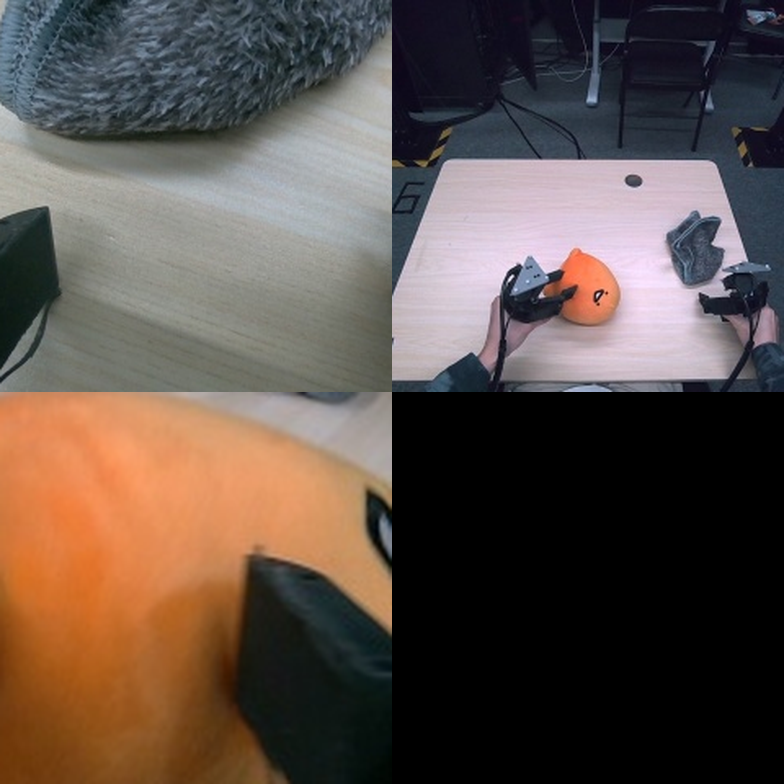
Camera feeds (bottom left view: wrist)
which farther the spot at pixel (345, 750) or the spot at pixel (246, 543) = spot at pixel (246, 543)
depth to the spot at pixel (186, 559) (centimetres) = 11.8
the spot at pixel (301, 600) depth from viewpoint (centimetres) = 9.2
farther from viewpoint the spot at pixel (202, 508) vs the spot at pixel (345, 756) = spot at pixel (202, 508)
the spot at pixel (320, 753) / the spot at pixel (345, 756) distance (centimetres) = 0.4
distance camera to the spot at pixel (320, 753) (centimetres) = 8.2
